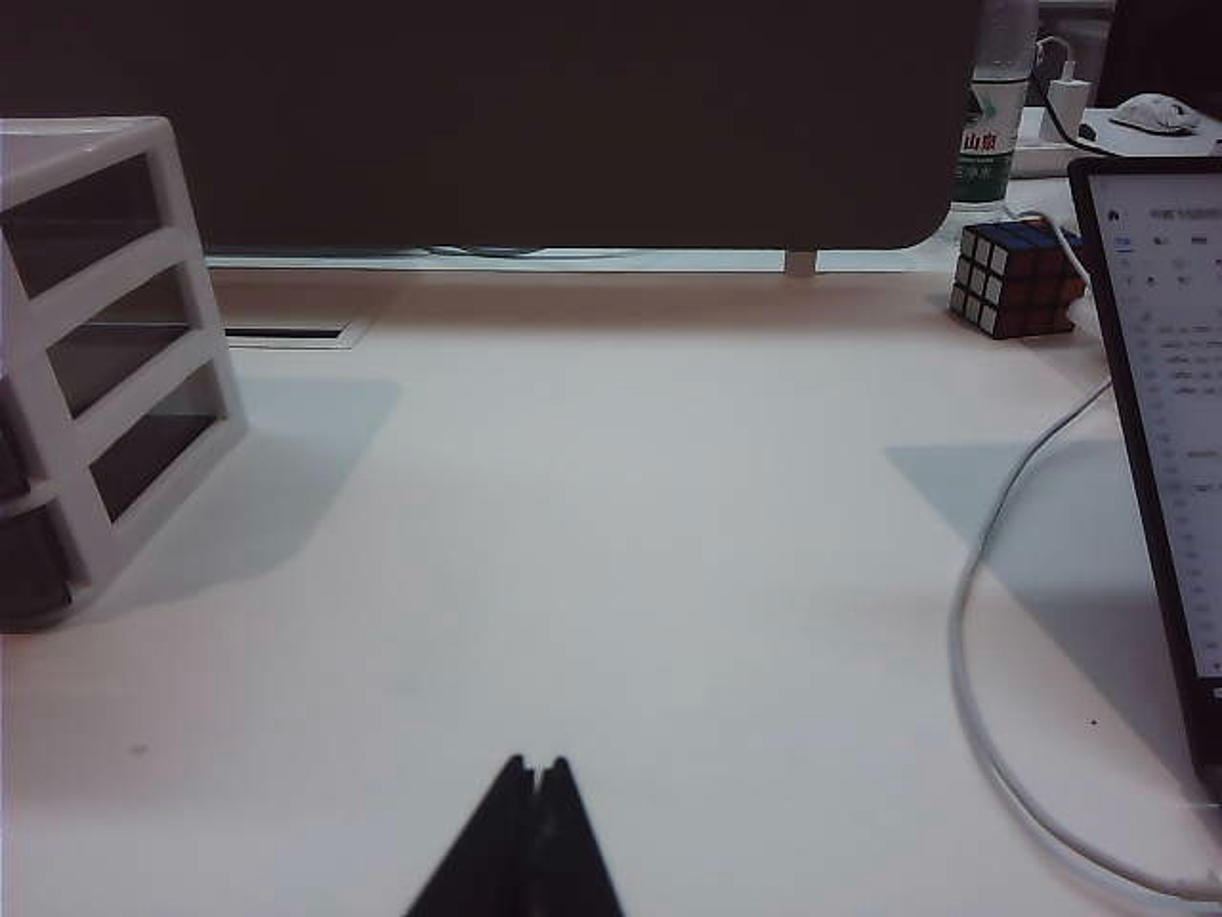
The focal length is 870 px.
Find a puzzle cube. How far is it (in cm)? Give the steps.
Position in the image: (1011, 281)
Edge pixels: (1013, 223), (1019, 337)
Size in the image = √((1019 − 1013)² + (337 − 223)²) = 114 px
Real size ≈ 7.6 cm
Depth = focal length × real size ÷ size in the image = 870 × 7.6 ÷ 114 = 58.0 cm
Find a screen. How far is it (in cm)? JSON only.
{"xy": [1165, 404], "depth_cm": 29.4}
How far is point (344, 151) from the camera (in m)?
0.620
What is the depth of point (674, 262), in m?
0.722
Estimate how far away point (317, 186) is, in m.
0.635
